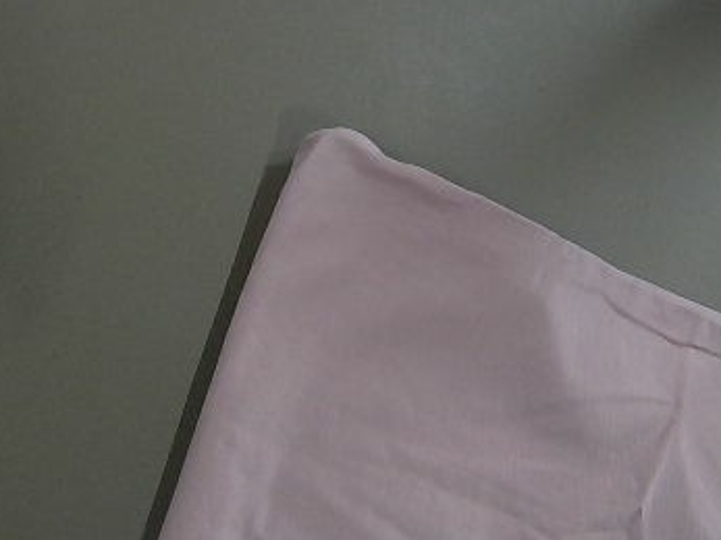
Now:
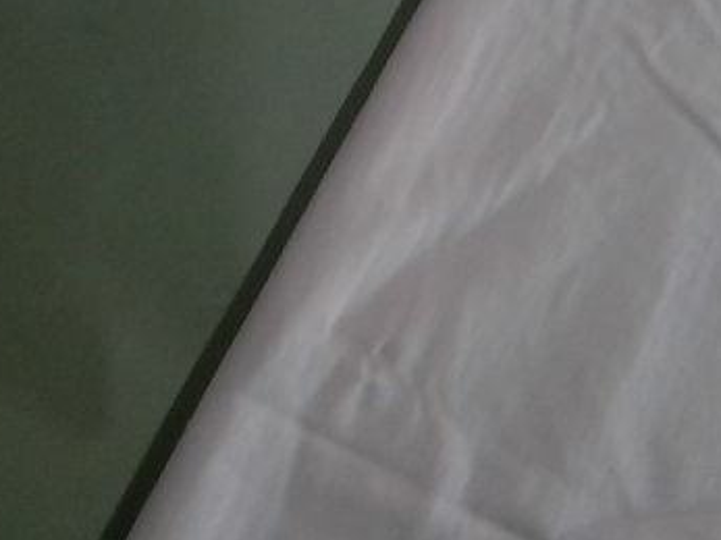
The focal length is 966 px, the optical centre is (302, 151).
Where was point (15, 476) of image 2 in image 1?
out of view
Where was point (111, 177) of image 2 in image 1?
out of view
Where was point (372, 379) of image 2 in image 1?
out of view
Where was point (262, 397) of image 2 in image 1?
out of view
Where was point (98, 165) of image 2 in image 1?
out of view
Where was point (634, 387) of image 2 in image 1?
out of view
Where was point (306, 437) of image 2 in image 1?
out of view
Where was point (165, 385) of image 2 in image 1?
out of view
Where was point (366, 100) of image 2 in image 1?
out of view
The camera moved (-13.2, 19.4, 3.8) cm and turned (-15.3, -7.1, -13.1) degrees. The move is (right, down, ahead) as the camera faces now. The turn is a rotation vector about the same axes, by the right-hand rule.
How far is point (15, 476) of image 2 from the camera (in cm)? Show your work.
In image 1: out of view, so can't triangulate
Depth by eye: about 19.2 cm
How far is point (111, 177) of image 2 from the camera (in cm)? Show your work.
In image 1: out of view, so can't triangulate
Depth by eye: about 19.9 cm
